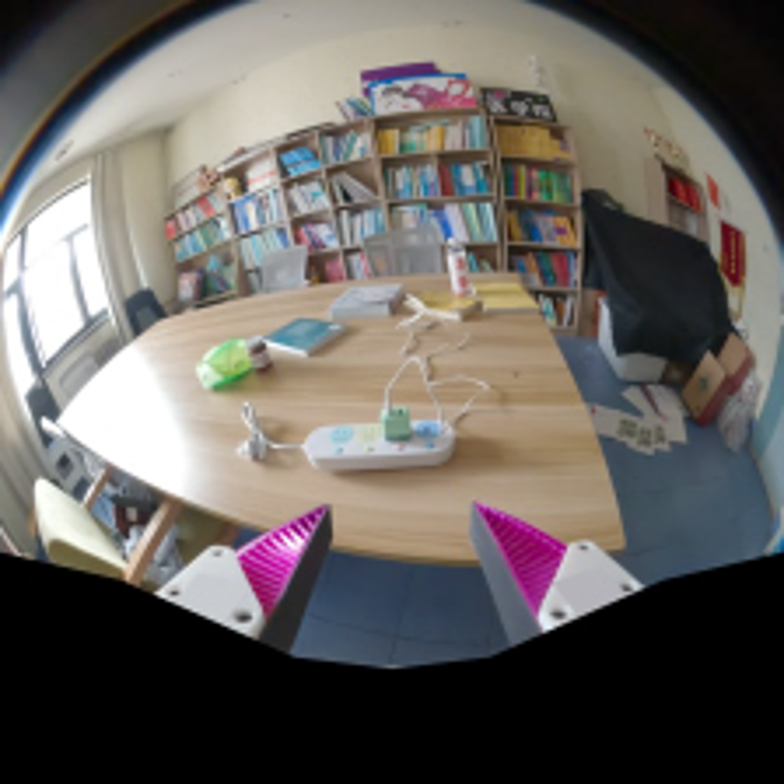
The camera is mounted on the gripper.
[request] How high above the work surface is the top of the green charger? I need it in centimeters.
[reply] ~7.9 centimeters.
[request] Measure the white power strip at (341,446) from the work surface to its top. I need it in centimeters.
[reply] ~3.8 centimeters.
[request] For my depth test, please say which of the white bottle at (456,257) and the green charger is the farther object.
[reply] The white bottle.
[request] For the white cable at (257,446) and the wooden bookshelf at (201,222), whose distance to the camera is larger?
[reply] The wooden bookshelf.
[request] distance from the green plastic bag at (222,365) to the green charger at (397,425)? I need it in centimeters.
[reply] ~56.6 centimeters.
